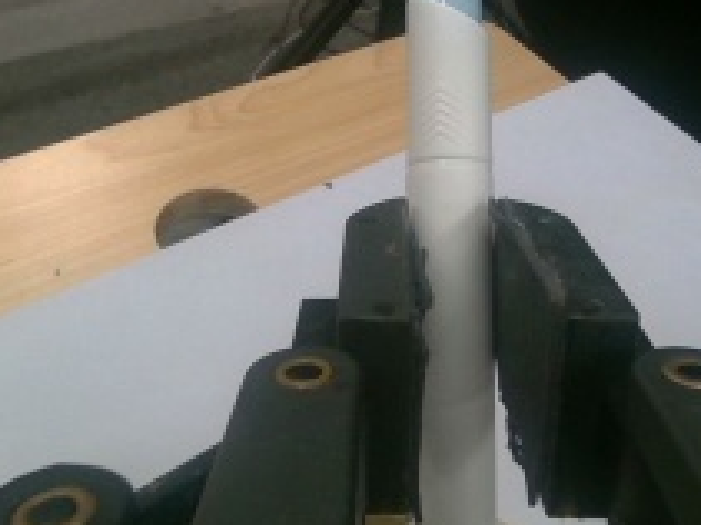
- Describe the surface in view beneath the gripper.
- It is a light wooden surface with a round hole, partly covered by a large white sheet.
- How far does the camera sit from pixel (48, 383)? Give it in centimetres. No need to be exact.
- Close to 25 cm.
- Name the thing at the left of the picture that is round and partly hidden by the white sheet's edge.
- A hole in the wooden surface
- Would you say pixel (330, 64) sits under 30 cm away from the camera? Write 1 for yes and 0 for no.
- 0
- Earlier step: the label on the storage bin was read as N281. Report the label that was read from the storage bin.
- N281
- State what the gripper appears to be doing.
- The gripper appears to be grasping or holding a white, pen-like object between its dark jaws.
